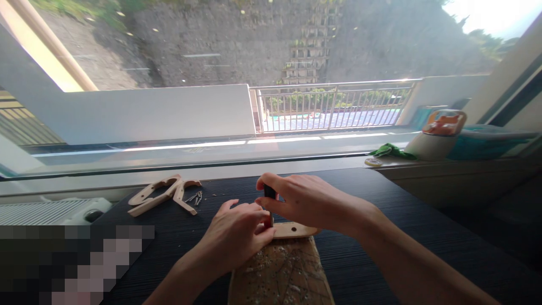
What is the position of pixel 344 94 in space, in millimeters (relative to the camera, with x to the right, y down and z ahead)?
(1379, -1546, 2638)

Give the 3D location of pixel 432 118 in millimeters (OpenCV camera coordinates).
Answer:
(586, -173, 500)

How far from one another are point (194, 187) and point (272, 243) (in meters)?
0.319

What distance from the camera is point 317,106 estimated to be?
110.40 inches

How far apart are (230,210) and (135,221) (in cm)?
28.5

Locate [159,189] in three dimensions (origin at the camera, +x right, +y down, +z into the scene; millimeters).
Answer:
(-359, 147, 424)

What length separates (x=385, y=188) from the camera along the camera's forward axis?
0.369m

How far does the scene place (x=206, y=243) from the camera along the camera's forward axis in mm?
160

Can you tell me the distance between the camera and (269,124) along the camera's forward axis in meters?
2.814

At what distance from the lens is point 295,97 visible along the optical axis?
2.631 meters

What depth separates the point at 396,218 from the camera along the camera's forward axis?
284 mm

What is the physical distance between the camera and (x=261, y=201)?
0.596ft

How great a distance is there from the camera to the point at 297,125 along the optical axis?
2.851 m

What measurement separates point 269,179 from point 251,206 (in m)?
0.095

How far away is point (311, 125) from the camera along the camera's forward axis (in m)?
2.899
